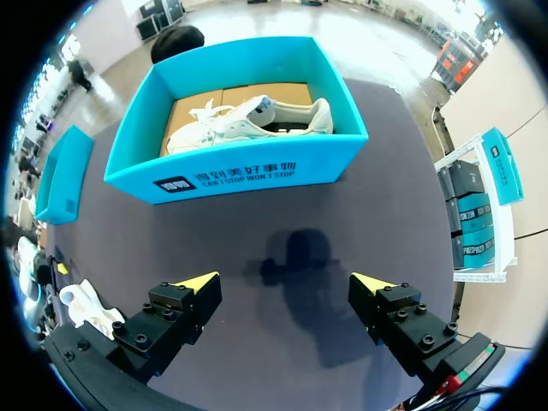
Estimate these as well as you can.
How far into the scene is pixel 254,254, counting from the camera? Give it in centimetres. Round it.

29 centimetres

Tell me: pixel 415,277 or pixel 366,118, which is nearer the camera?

pixel 415,277

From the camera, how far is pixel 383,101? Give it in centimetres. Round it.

39 centimetres

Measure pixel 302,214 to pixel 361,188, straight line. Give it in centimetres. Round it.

13 centimetres

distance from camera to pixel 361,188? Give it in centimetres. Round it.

32 centimetres

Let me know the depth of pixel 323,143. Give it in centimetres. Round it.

19 centimetres

